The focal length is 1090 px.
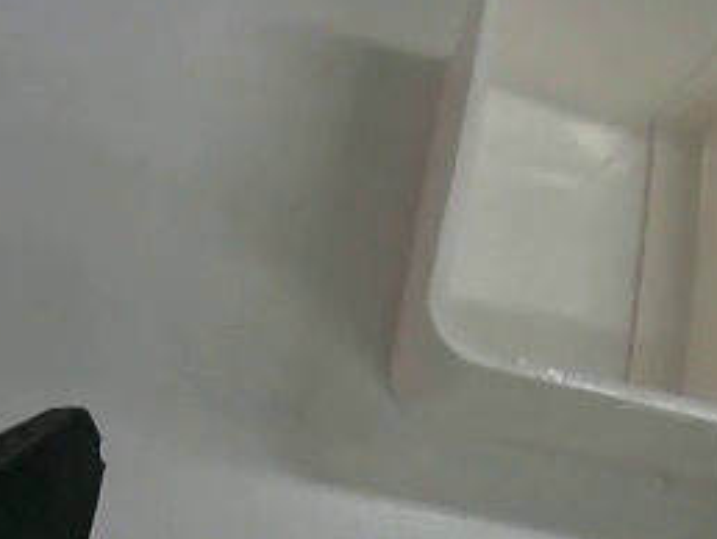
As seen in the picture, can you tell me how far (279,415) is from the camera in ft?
1.068

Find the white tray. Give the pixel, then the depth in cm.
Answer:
(537, 259), 35.7 cm

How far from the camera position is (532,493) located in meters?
0.334

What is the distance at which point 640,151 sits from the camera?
37.9 centimetres

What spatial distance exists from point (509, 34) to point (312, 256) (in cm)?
9.6

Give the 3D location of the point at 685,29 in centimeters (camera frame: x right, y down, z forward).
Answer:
(10.2, -7.5, 33.3)

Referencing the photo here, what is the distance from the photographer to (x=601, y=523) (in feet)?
1.102

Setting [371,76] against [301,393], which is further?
[371,76]

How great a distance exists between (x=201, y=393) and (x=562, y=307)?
11.9 centimetres

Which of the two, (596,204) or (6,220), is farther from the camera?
(596,204)

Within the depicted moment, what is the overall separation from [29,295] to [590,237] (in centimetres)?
17.8

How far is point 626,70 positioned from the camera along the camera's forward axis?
357 mm

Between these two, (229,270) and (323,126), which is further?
(323,126)

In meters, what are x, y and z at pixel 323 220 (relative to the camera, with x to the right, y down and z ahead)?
(-0.010, -0.015, 0.348)

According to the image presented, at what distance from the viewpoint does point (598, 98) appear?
1.226ft

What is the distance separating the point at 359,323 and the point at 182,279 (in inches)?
2.17

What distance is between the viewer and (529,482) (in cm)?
33.5

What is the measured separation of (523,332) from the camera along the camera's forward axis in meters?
0.348
